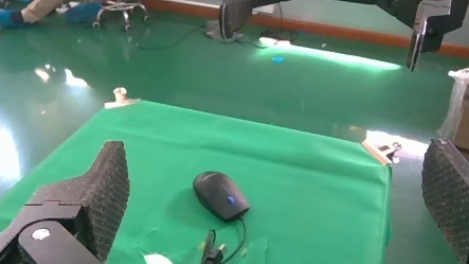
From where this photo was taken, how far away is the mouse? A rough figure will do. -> 709 mm from the camera.
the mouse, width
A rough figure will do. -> Around 57 mm across.
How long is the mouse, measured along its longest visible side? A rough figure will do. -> I'd say 94 mm.
